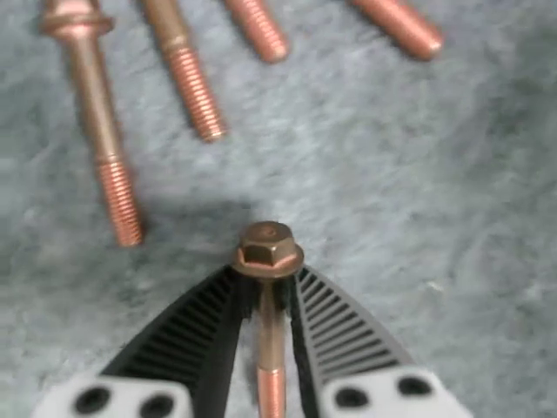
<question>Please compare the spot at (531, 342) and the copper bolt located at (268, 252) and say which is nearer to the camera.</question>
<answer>the copper bolt located at (268, 252)</answer>
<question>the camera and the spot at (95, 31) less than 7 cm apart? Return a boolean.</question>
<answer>false</answer>
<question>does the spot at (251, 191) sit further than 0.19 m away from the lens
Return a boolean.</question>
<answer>false</answer>
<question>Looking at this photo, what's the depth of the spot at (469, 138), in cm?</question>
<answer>12.0 cm</answer>
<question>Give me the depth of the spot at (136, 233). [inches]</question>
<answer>5.0 in</answer>
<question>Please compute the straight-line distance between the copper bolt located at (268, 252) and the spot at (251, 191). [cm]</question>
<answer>2.8 cm</answer>
